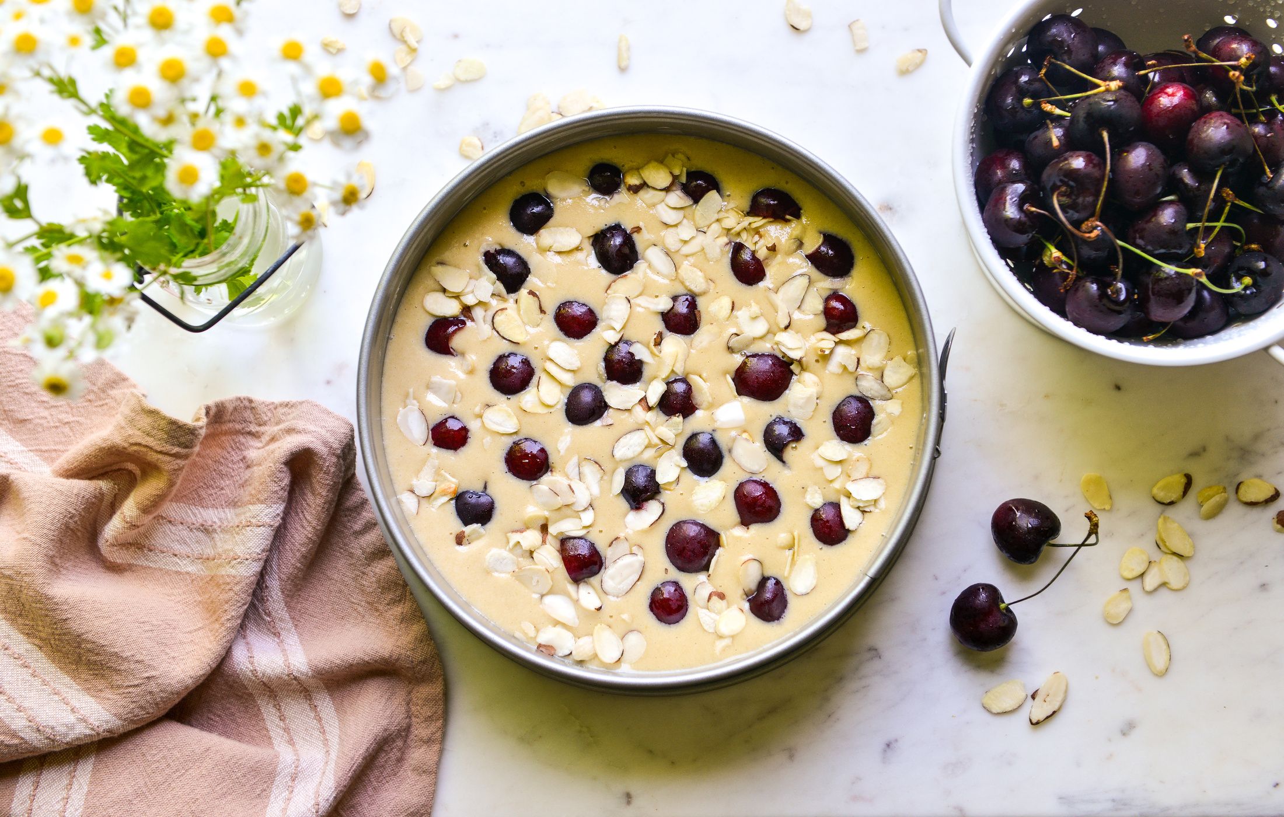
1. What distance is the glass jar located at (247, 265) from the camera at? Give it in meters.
It's about 0.548 m away.
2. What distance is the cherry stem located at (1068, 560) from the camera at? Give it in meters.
It's about 0.610 m away.
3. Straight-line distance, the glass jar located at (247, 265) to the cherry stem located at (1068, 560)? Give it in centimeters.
Around 34.8 cm.
